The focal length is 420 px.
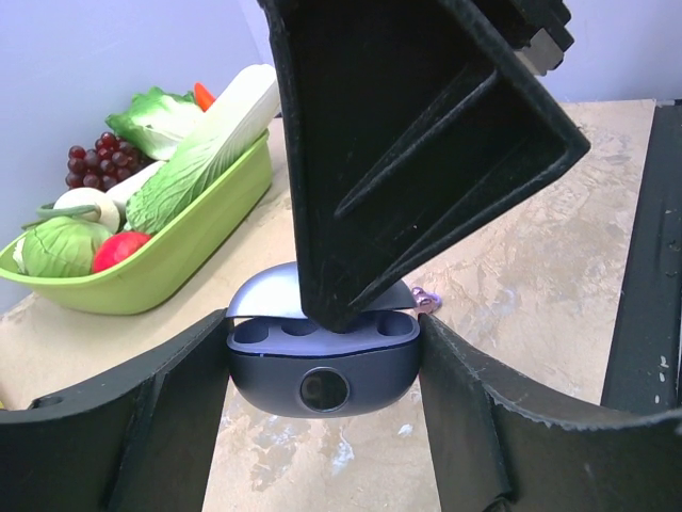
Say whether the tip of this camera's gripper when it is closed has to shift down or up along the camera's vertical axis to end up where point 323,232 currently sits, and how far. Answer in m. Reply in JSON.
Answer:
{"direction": "up", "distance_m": 0.031}

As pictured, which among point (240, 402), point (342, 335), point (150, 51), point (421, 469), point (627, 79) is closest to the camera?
point (342, 335)

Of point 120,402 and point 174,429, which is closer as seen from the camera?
point 120,402

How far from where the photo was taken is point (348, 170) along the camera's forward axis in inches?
3.76

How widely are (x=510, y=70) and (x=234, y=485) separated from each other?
30.8 centimetres

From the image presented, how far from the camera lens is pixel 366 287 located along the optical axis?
11.4cm

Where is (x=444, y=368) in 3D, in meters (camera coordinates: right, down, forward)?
(0.027, 0.031, 0.116)

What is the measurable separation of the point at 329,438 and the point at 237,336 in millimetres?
195

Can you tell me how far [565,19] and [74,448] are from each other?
13.4 cm

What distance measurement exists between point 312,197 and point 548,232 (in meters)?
0.355

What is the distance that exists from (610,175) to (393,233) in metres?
0.430

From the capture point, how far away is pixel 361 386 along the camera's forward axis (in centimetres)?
12.8

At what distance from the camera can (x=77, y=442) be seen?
6.3 cm

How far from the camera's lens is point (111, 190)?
1.901 feet

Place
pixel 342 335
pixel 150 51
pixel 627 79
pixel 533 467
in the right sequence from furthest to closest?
pixel 150 51, pixel 627 79, pixel 342 335, pixel 533 467

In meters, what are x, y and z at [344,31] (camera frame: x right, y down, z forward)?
(-0.001, -0.044, 0.080)

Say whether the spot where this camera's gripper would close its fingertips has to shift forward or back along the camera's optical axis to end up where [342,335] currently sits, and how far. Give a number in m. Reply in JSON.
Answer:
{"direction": "back", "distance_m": 0.020}

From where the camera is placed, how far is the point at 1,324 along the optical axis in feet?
1.803

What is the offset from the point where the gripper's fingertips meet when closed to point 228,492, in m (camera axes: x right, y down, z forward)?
(-0.075, 0.137, 0.138)

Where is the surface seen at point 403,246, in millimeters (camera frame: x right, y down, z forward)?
(14, -3, 106)

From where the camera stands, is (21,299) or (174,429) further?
(21,299)

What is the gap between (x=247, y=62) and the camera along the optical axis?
84.9 cm

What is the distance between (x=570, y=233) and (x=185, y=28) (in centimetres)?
71.7

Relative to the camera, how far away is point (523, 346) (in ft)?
1.014

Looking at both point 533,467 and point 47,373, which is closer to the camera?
point 533,467

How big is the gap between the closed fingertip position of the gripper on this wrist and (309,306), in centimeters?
3.2

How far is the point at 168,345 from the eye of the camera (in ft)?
0.363
